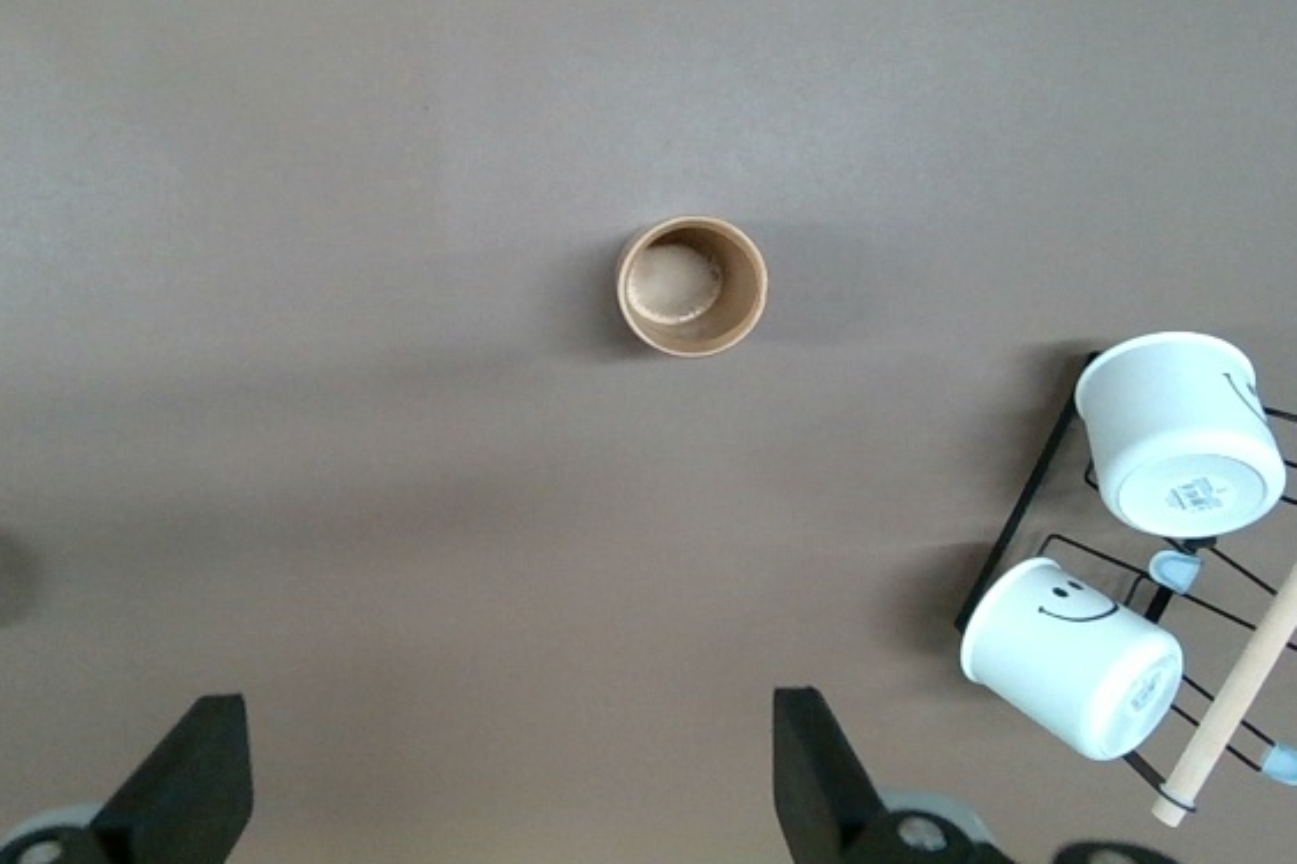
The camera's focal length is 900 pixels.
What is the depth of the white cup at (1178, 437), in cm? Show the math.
Physical size: about 11.6 cm
Edges: (1147, 337), (1210, 535)
Size in pixels = sqrt((1210 - 1147)^2 + (535 - 337)^2) = 208 px
Depth = focal length * physical size / size in pixels = 900 * 11.6 / 208 = 50.2 cm
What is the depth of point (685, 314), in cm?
59.7
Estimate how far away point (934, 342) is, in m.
0.613
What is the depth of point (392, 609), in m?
0.657
